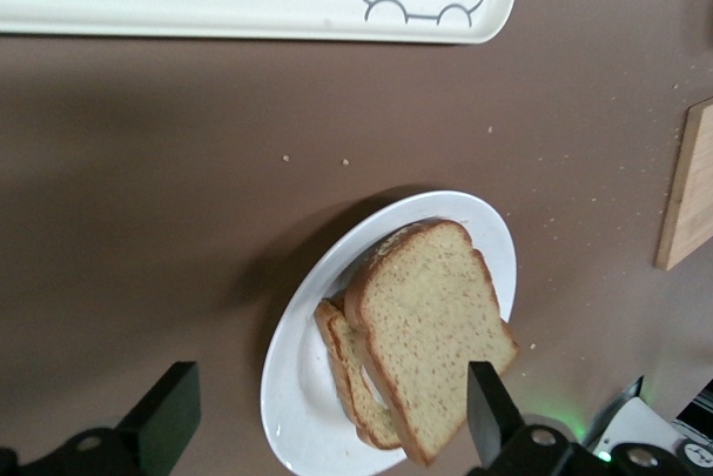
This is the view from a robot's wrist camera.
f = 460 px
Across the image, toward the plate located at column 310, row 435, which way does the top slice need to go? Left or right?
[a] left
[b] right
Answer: a
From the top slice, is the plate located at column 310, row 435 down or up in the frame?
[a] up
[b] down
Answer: b
